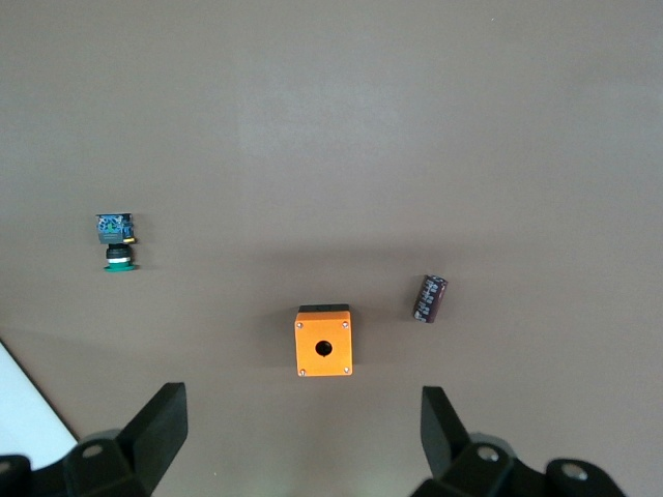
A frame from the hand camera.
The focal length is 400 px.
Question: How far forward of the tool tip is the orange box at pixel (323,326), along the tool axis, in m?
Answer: approximately 0.345m

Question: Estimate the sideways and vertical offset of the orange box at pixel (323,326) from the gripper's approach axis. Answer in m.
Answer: right: 0.001m, down: 0.079m

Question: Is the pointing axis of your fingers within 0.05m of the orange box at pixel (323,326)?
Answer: no

